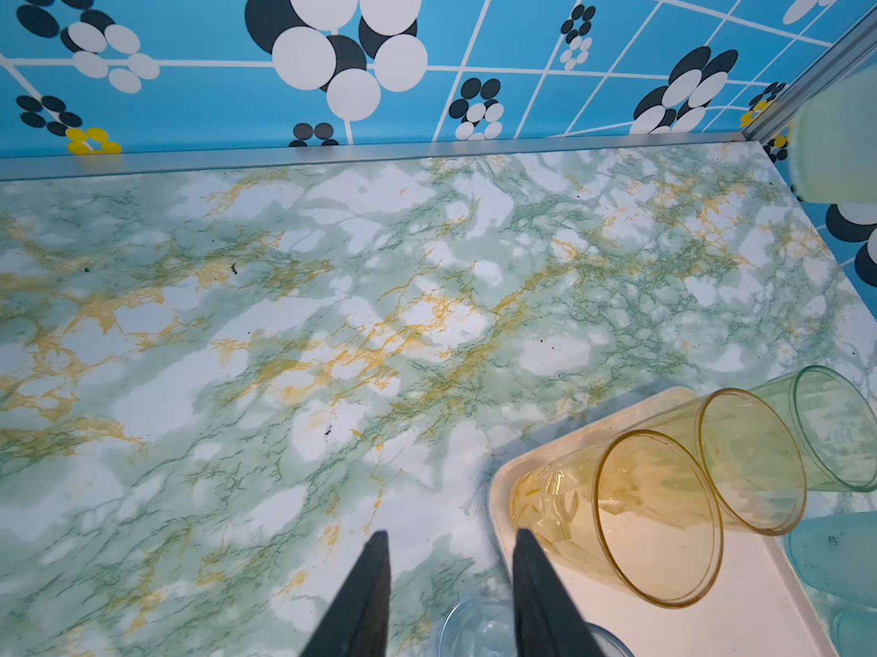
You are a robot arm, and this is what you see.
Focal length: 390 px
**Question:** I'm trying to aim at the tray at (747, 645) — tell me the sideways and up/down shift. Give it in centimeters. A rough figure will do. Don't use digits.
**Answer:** Twenty-seven centimetres to the right; thirty-one centimetres down.

